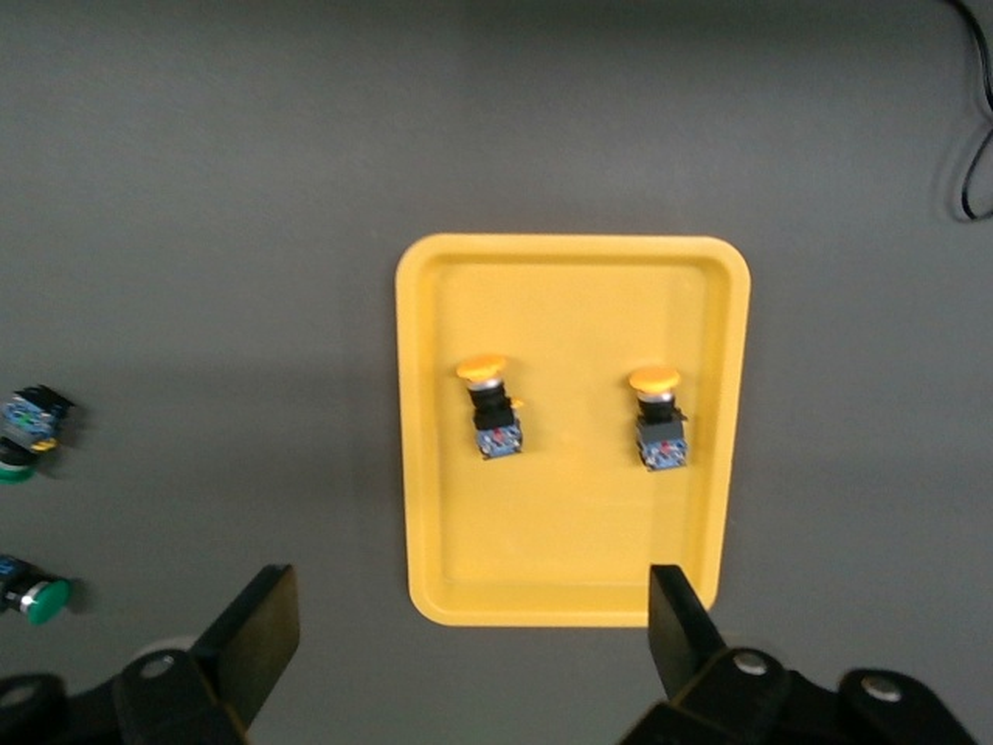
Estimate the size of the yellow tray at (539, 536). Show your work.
True span ≈ 33.2 cm
Edges: (570, 624), (573, 236)
Span in the image = √((573 − 570)² + (624 − 236)²) = 388 px
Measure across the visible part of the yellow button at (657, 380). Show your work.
True span ≈ 4.0 cm
Edges: (629, 380), (680, 380)
Span in the image = 680 − 629 = 51 px
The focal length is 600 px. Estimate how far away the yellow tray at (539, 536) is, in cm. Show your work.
Distance = focal length × true span / span in the image = 600 × 33.2 / 388 = 51.3 cm
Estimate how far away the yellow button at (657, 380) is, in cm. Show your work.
Distance = focal length × true span / span in the image = 600 × 4.0 / 51 = 47.1 cm
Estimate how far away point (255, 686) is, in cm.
12.7
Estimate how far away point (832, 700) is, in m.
0.101
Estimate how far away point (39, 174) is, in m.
0.463
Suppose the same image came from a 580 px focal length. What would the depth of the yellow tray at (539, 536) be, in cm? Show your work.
Distance = focal length × true span / span in the image = 580 × 33.2 / 388 = 49.6 cm
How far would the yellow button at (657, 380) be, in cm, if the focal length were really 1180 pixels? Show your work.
Distance = focal length × true span / span in the image = 1180 × 4.0 / 51 = 92.5 cm
